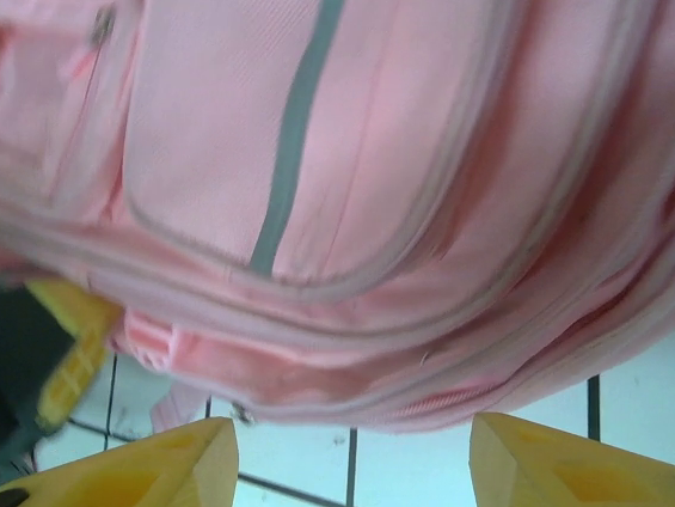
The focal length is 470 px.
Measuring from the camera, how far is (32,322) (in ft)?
0.659

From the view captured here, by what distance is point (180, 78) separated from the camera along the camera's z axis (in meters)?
0.187

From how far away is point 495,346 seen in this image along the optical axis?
147 millimetres

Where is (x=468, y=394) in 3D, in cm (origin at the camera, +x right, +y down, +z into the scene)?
(4.4, 4.7, 15.7)

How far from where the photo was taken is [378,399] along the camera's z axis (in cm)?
16.1

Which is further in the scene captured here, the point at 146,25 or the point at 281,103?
the point at 146,25

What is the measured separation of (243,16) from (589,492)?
0.572 ft

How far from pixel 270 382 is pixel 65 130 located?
166mm

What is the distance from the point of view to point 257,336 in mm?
176

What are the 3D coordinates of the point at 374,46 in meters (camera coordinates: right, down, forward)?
(0.011, -0.064, 0.146)

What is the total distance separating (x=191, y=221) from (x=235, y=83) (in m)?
0.055

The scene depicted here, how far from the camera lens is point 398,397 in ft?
0.523

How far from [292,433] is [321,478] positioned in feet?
0.087

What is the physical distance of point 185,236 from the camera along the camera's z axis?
0.186 meters

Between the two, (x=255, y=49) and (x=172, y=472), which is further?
(x=255, y=49)

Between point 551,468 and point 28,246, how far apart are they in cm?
25.5

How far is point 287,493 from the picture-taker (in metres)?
0.232

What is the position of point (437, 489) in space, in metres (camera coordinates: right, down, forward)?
(0.041, 0.097, 0.190)

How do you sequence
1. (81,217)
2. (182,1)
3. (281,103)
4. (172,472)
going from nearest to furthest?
(172,472), (281,103), (182,1), (81,217)

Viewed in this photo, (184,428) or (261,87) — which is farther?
(261,87)

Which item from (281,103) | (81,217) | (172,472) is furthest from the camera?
(81,217)

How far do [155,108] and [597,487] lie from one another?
19.3cm

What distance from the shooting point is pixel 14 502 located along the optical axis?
6.1 centimetres
